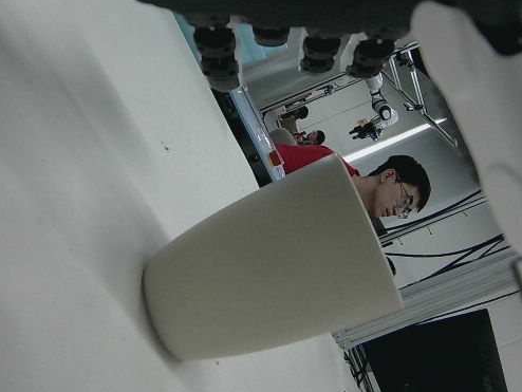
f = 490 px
Prompt: Let's figure out how wide the cup is. (in mm) Digits only.
Response: 65

